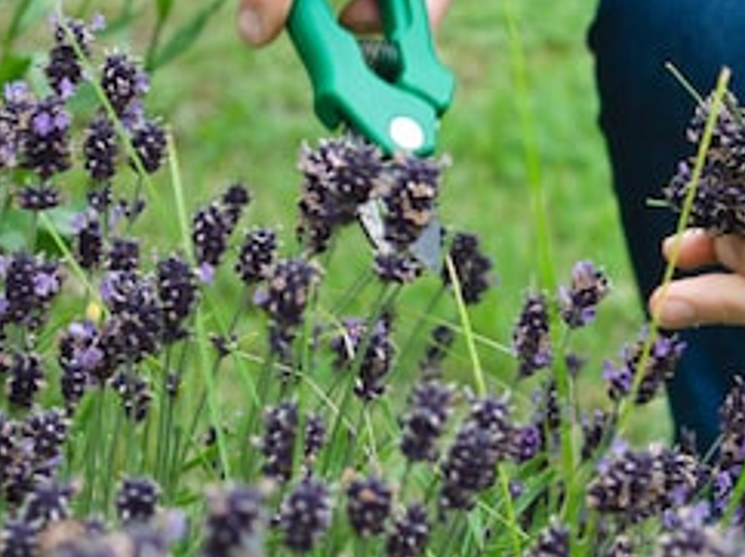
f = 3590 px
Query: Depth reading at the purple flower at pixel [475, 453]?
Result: 986 millimetres
